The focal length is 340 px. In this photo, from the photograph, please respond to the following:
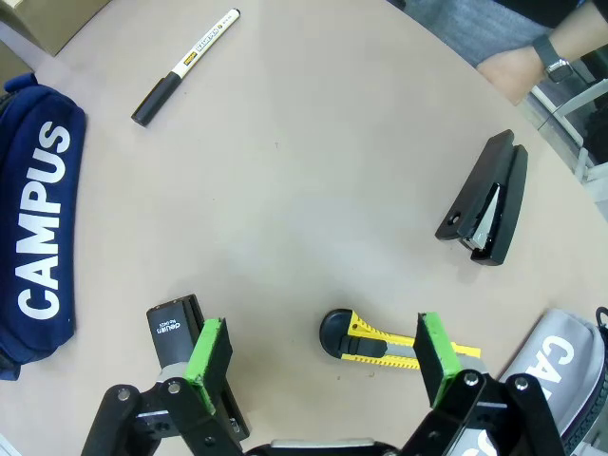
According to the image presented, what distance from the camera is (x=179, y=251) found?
0.796 feet

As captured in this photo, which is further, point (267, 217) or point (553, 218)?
point (553, 218)

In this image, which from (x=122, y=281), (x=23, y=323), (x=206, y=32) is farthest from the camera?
(x=206, y=32)

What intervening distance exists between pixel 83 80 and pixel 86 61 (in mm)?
22

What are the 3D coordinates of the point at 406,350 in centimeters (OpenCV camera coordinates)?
(8.0, 9.1, 25.2)

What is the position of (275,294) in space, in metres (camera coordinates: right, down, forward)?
(-0.022, 0.044, 0.248)

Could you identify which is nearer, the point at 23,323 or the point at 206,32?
the point at 23,323

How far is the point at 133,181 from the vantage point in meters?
0.243

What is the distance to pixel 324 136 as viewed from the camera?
0.873 feet

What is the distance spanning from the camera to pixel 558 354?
0.260m

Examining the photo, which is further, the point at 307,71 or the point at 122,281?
the point at 307,71

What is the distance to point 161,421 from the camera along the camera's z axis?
0.282 ft

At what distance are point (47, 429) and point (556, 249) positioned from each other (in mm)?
525

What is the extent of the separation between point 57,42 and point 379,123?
0.320 metres

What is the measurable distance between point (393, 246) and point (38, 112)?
294mm

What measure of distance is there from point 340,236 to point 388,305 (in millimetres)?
66

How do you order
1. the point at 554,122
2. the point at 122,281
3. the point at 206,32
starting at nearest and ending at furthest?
the point at 122,281, the point at 206,32, the point at 554,122

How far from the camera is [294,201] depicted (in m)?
0.257

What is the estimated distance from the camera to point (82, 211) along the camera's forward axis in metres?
0.235

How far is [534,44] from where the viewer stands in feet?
0.997

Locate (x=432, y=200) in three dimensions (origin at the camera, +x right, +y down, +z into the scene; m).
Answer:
(0.108, -0.028, 0.272)

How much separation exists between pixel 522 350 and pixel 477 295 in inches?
3.28

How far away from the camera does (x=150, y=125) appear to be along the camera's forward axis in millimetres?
250
